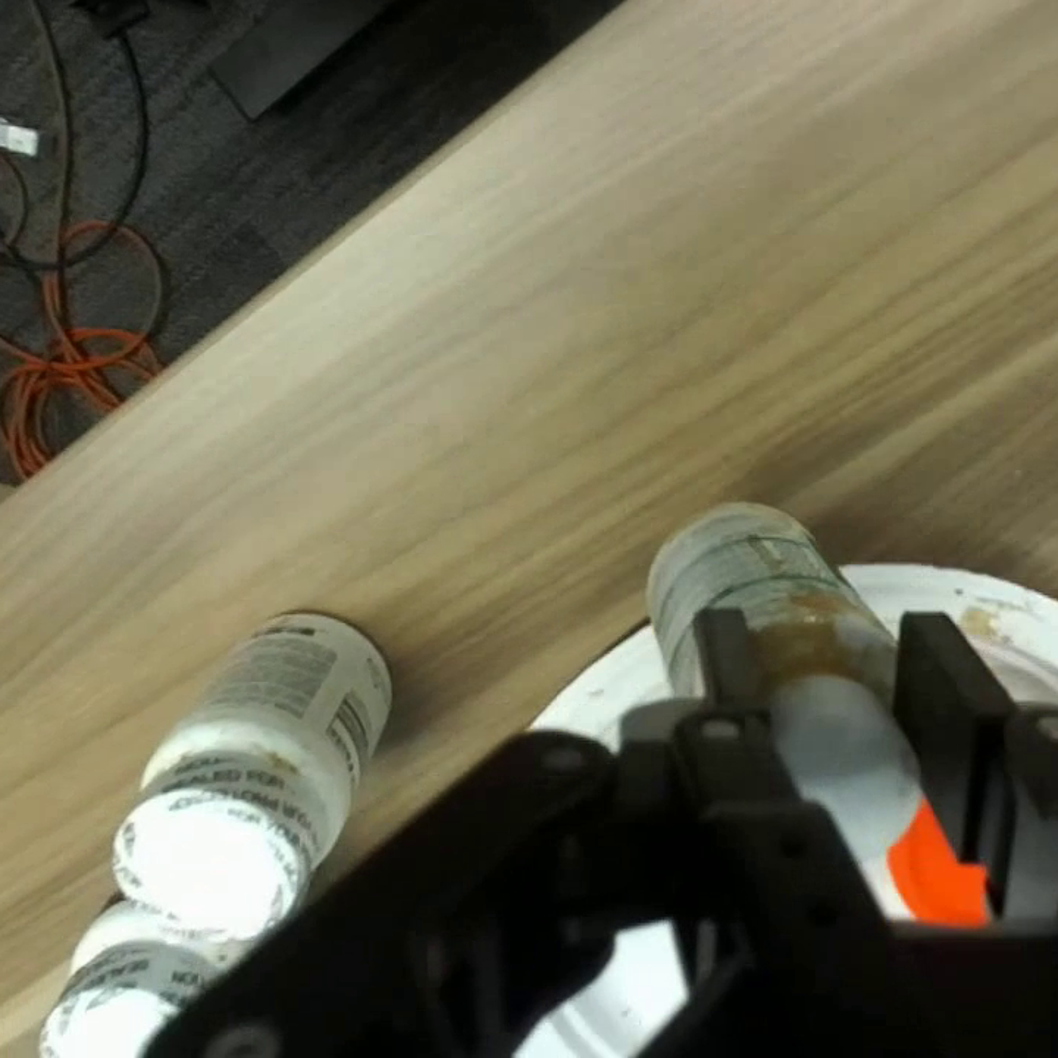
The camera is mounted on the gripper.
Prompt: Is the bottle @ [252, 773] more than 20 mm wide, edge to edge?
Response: Yes.

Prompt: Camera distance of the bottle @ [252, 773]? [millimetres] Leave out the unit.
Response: 233

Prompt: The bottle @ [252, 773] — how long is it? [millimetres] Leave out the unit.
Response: 86

